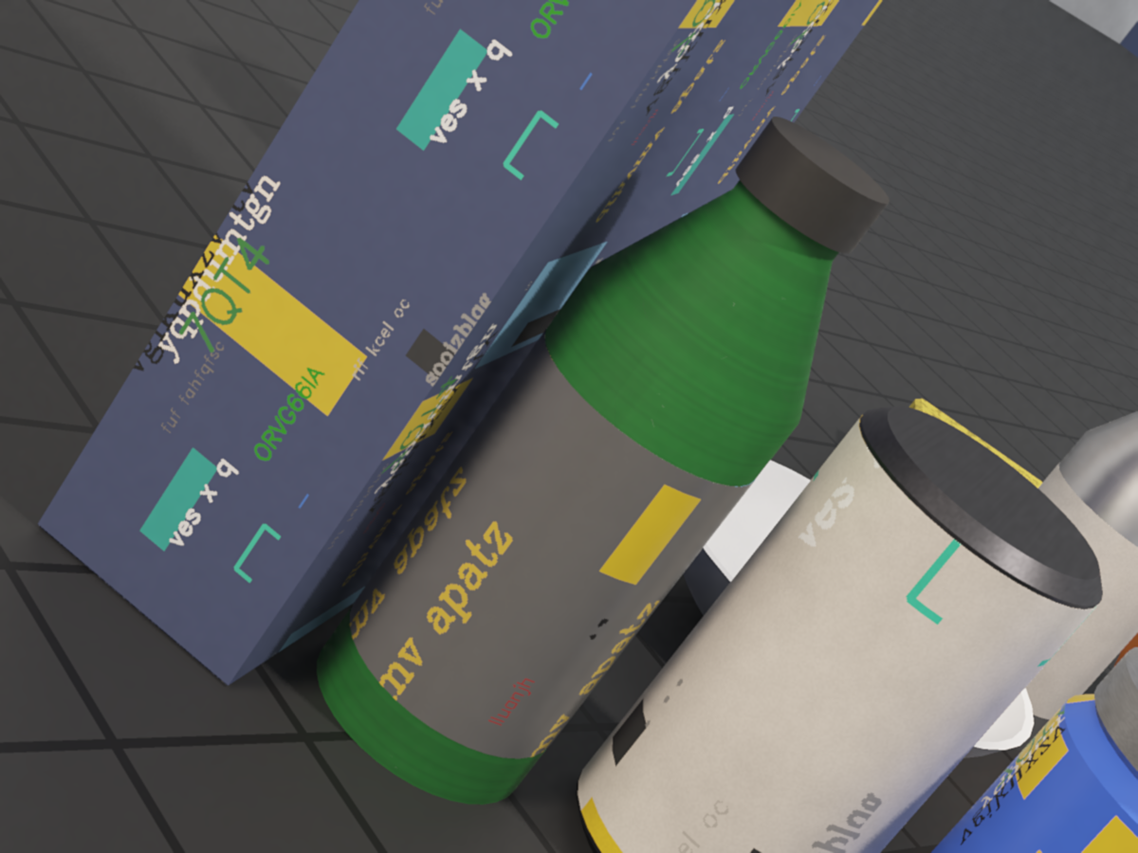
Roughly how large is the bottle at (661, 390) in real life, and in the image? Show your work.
Actual size ≈ 16.7 cm
Endpoints: (390, 771), (834, 148)
Apparent size = √((834 - 390)² + (771 - 148)²) = 765 px
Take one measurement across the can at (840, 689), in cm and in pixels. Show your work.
Actual size ≈ 6.4 cm
Endpoints: (721, 595), (948, 774)
Apparent size = √((948 - 721)² + (774 - 595)²) = 289 px
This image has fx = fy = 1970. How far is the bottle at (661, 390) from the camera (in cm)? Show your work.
Depth = focal length × actual size / apparent size = 1970 × 16.7 / 765 = 43.0 cm
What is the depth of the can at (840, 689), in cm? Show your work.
Depth = focal length × actual size / apparent size = 1970 × 6.4 / 289 = 43.6 cm
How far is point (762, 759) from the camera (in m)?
0.430
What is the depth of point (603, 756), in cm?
46.5
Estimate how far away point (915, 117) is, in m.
1.805
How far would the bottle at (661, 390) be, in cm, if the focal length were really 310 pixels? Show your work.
Depth = focal length × actual size / apparent size = 310 × 16.7 / 765 = 6.8 cm
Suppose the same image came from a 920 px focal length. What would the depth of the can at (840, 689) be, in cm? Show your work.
Depth = focal length × actual size / apparent size = 920 × 6.4 / 289 = 20.4 cm
